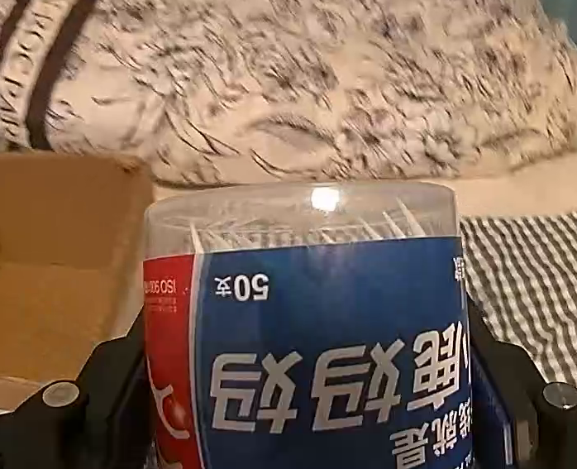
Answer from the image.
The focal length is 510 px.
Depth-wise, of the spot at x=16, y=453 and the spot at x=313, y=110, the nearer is the spot at x=16, y=453.
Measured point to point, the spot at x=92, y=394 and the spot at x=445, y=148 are 71.0 cm apart.
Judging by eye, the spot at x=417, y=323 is 7.5 cm from the camera.
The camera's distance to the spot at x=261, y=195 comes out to 7.7 cm.
